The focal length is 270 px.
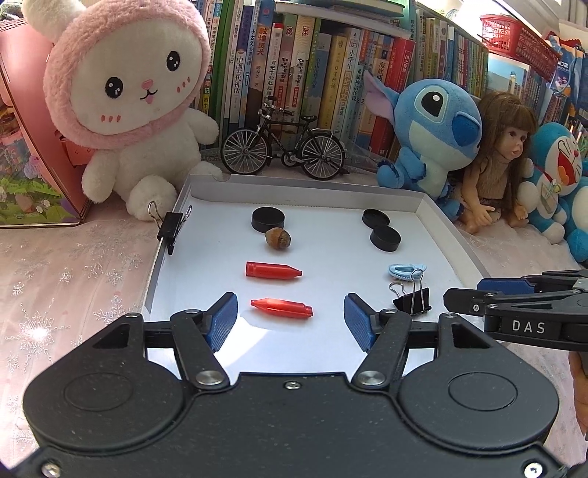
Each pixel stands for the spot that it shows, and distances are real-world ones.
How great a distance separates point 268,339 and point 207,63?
25.3 cm

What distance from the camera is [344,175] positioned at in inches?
15.87

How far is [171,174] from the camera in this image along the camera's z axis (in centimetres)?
27.5

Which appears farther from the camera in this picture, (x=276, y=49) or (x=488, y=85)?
(x=488, y=85)

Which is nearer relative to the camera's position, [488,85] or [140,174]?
[140,174]

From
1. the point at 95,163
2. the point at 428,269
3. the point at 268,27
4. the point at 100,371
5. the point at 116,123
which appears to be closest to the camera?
the point at 100,371

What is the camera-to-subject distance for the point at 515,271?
0.290 meters

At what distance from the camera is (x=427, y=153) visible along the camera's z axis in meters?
0.318

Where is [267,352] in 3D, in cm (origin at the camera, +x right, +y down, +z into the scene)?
(-1.7, 8.2, 17.5)

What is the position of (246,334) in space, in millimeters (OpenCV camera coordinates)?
(-33, 73, 182)

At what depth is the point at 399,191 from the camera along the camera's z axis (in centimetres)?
32.9

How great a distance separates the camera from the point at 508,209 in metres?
0.388

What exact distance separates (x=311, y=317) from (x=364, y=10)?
1.310ft

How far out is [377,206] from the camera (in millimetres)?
337

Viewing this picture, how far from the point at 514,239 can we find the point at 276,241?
1.329 feet

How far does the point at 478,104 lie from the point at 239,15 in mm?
389

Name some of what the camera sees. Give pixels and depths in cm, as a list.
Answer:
- binder clip (413,300): 21.1 cm
- white tray (423,206): 33.8 cm
- blue clip (406,271): 24.3 cm
- acorn (278,238): 24.6 cm

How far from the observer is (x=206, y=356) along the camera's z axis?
68mm
